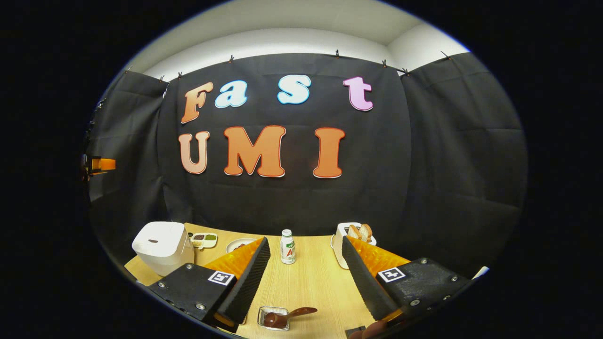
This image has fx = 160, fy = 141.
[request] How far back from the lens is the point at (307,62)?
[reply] The depth is 710 mm.
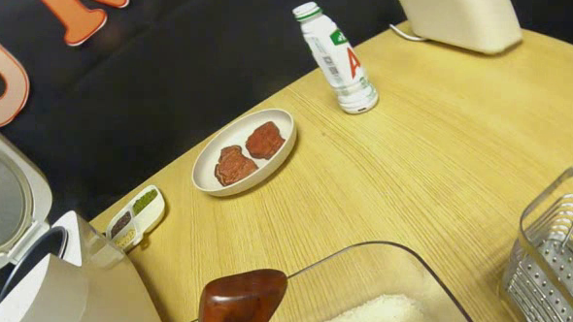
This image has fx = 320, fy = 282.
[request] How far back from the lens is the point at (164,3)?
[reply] The depth is 564 mm.
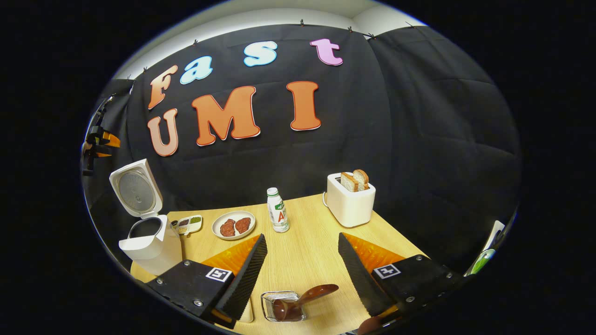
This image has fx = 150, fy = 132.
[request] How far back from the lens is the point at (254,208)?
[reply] The depth is 703 mm.
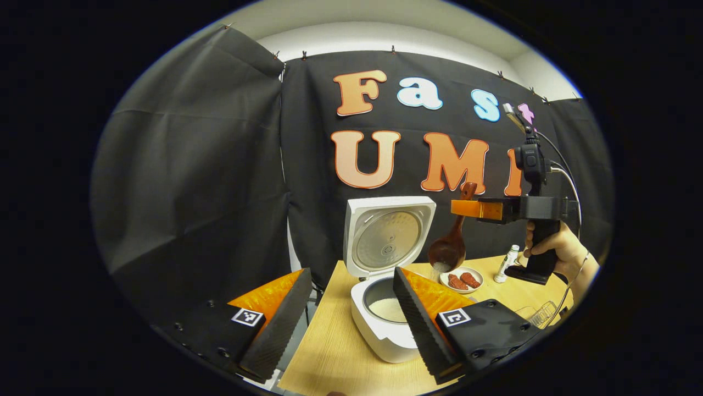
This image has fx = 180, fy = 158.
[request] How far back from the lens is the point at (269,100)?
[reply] The depth is 709 mm.
